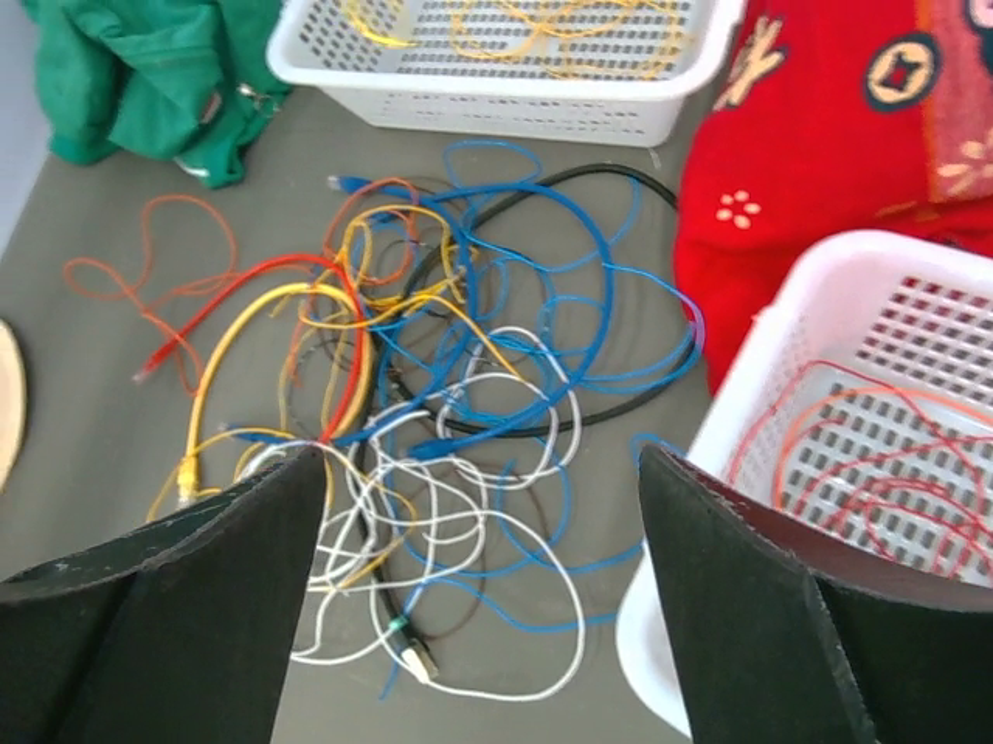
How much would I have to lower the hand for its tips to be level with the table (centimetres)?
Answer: about 27.5cm
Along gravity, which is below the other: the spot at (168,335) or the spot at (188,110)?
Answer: the spot at (168,335)
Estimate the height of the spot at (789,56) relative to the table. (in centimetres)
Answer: about 10.3cm
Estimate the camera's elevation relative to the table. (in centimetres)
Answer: about 41.6cm
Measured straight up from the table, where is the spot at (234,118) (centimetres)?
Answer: about 2.7cm
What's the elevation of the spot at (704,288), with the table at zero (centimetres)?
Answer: about 3.2cm
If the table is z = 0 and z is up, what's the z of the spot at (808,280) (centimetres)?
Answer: about 10.0cm
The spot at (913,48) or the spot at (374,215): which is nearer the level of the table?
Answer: the spot at (374,215)
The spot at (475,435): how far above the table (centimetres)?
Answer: about 1.6cm
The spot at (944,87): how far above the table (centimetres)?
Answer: about 11.3cm
